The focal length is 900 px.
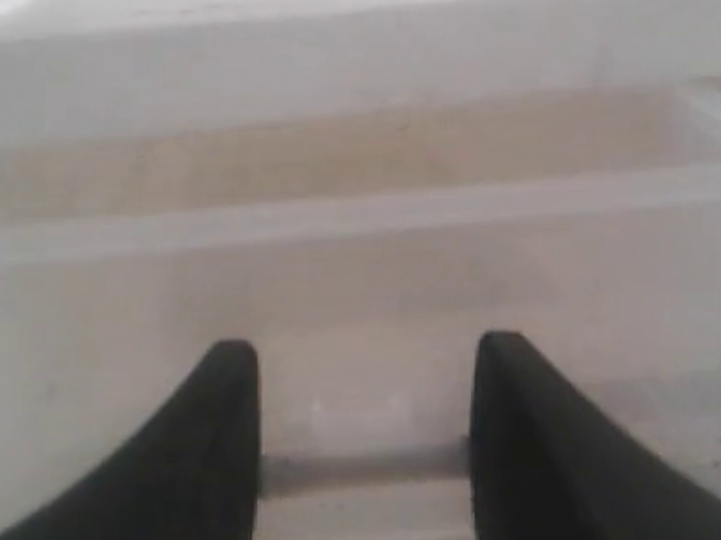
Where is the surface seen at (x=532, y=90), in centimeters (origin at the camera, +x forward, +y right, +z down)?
(15.3, 3.0, -3.1)

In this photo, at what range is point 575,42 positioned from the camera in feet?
0.49

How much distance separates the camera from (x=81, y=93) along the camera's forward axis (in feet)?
0.46

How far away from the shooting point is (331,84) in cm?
14.6

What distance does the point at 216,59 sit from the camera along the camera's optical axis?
14.2cm

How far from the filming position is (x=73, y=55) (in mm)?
139

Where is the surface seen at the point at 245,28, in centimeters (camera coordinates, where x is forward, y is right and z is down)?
(14.1, -1.8, -3.9)

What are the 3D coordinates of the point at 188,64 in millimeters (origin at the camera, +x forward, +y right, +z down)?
(142, -27, -33)

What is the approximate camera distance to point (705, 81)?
6.28 inches

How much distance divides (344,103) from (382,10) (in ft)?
0.05

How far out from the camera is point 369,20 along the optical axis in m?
0.14

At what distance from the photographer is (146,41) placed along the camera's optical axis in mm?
139

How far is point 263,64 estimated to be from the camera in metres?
0.14
